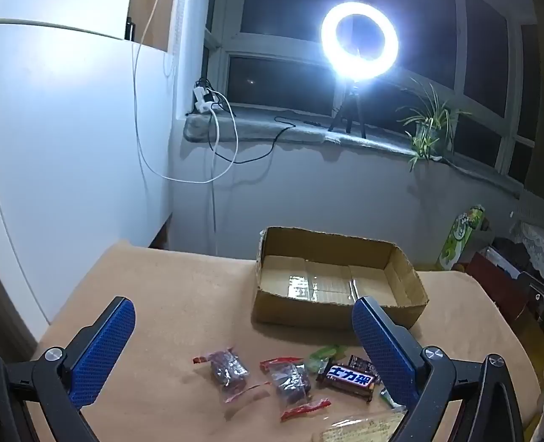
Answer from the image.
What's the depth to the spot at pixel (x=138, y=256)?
416 millimetres
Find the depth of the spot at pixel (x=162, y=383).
228 millimetres
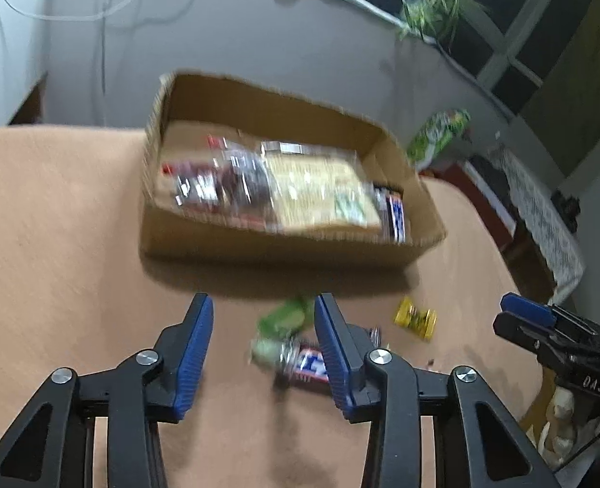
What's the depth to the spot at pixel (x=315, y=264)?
231 millimetres
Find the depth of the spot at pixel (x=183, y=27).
452 millimetres
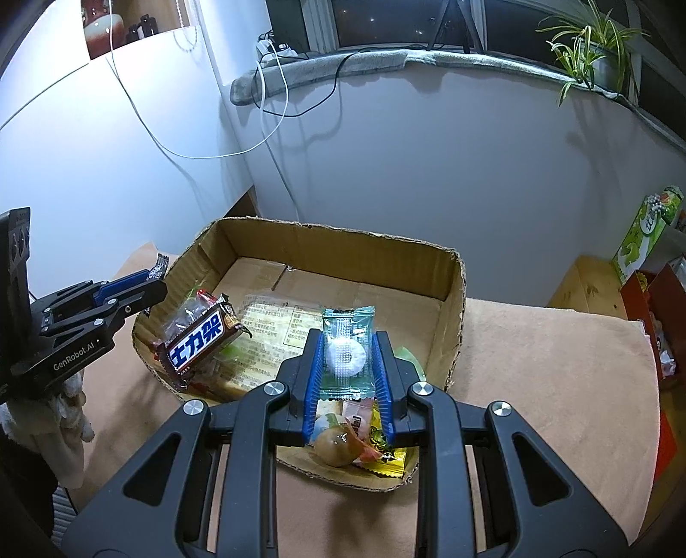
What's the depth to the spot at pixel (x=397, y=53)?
362 millimetres
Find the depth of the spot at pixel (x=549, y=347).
179 millimetres
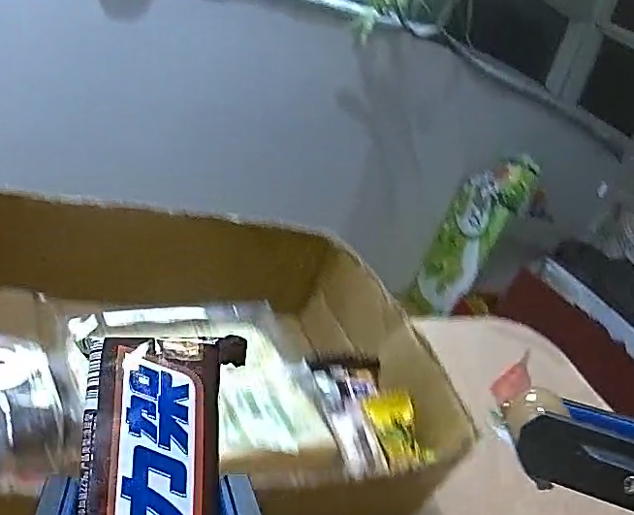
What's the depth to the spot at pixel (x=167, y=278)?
326 millimetres
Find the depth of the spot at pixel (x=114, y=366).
112 millimetres
